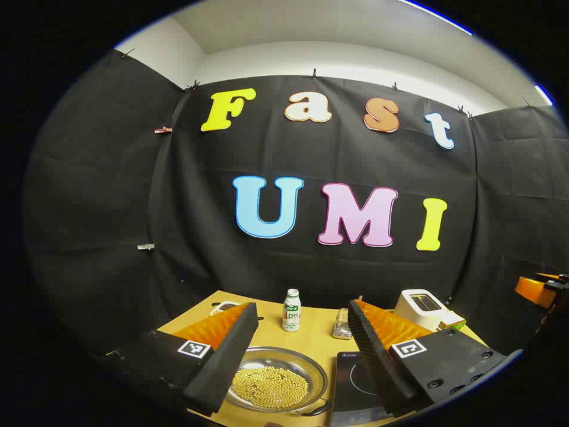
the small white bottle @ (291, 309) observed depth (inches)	22
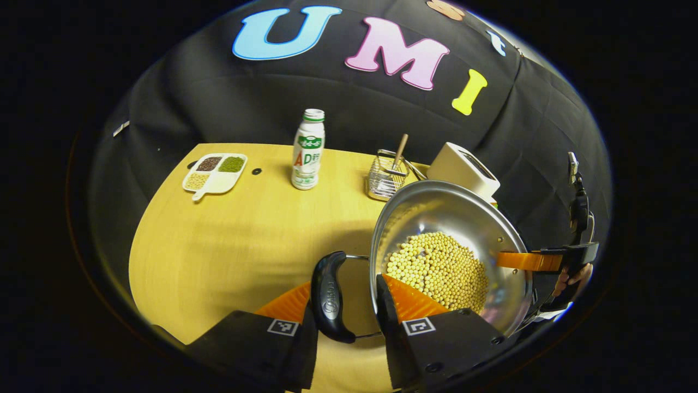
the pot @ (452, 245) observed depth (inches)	9
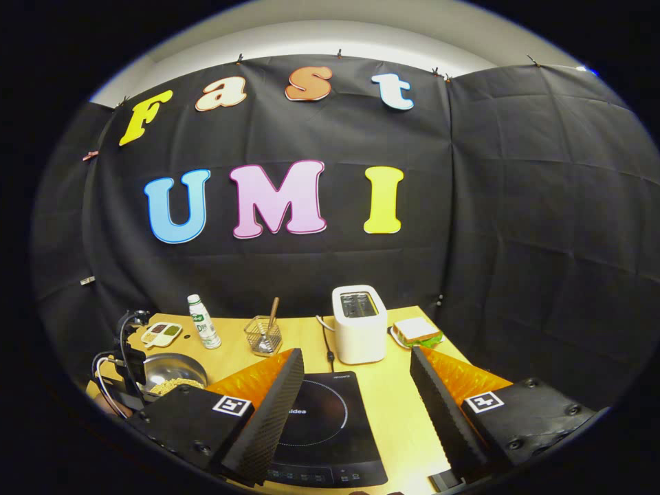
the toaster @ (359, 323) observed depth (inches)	18
